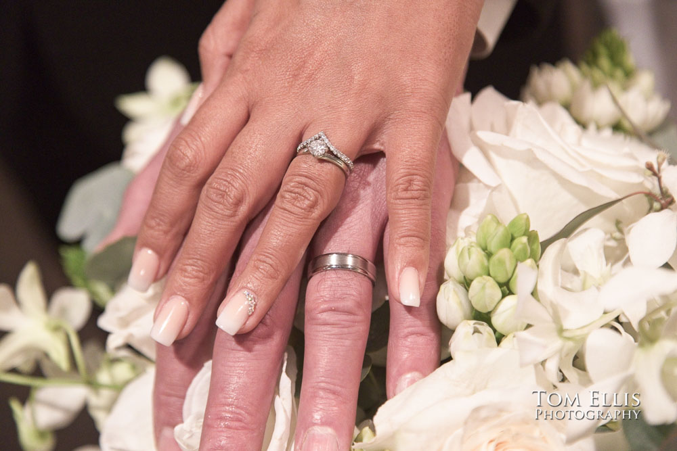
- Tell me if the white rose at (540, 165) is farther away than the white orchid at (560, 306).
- yep
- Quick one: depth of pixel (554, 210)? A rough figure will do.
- approx. 26 centimetres
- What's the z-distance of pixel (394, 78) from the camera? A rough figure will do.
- approx. 28 centimetres
